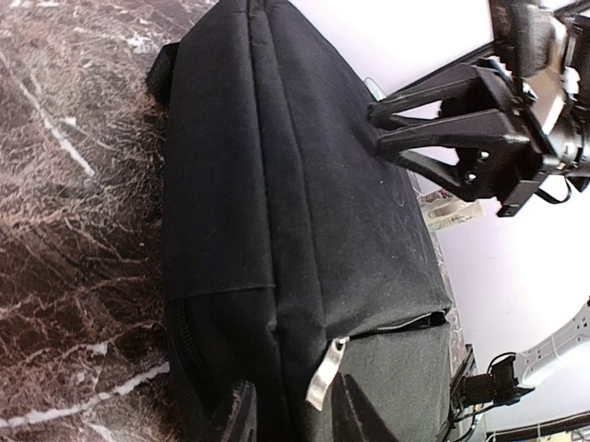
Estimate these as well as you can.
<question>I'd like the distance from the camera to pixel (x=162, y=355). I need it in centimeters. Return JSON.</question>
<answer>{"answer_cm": 16.2}</answer>
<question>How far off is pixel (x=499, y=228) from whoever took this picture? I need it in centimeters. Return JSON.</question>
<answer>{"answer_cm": 67.4}</answer>
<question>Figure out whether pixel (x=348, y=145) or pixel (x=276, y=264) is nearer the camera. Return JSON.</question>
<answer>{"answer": "pixel (x=276, y=264)"}</answer>
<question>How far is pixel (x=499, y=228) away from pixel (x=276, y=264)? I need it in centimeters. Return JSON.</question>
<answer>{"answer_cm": 77.2}</answer>
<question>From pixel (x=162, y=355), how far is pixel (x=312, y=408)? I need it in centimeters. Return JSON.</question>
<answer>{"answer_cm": 10.2}</answer>
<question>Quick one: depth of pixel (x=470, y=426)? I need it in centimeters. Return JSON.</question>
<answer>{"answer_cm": 47.1}</answer>
